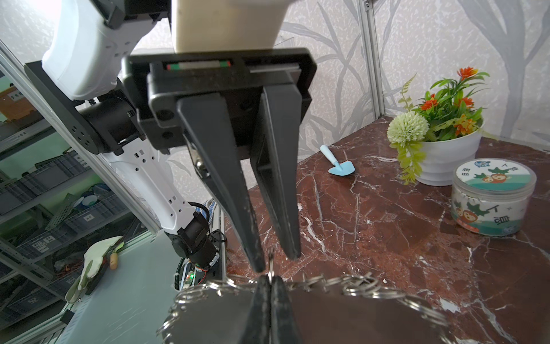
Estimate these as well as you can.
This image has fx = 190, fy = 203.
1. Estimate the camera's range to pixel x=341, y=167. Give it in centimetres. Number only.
59.6
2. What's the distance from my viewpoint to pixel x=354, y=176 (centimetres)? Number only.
55.7
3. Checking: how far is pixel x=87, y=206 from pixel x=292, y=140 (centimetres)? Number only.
240.1
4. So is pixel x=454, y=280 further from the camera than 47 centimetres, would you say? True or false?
False.
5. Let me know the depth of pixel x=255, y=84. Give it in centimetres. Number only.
9.9
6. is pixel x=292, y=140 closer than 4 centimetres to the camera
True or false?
False.
